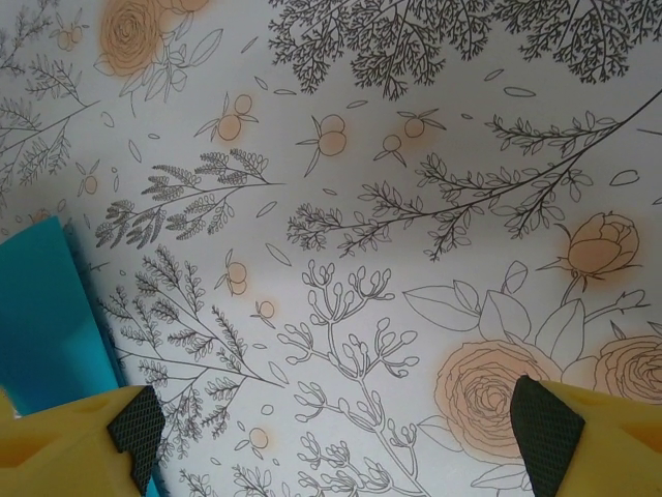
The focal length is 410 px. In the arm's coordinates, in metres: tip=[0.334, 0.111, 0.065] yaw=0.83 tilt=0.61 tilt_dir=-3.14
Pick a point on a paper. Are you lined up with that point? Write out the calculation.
Paper: pixel (348, 214)
Spot straight below the gripper: (401, 348)
Gap right in the picture ≈ -0.019 m
Gap up in the picture ≈ 0.048 m
Picture right, in the arm's axes = (cos(yaw), sin(yaw)) = (cos(0.83), sin(0.83)) = (0.675, 0.738)
Picture up, in the arm's axes = (-sin(yaw), cos(yaw)) = (-0.738, 0.675)
Move = gap right · picture right + gap up · picture up = -0.019 · (0.675, 0.738) + 0.048 · (-0.738, 0.675) = (-0.048, 0.018) m
Target = tip + move = (0.334, 0.111) + (-0.048, 0.018) = (0.286, 0.129) m
Distance to move = √((-0.048)² + 0.018²) = 0.051 m
Lined up (within 0.02 m)? 0.051 ≥ 0.02, so no
